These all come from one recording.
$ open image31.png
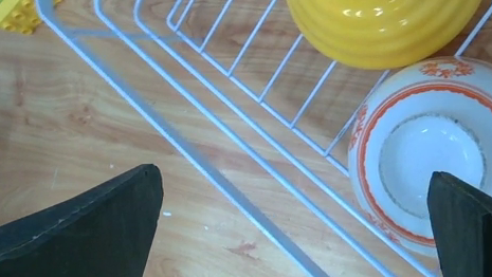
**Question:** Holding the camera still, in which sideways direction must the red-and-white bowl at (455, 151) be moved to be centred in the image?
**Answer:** left

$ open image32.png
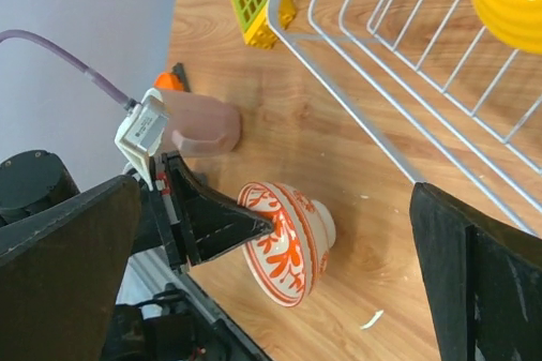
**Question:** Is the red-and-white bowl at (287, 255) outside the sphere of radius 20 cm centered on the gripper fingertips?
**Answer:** Yes.

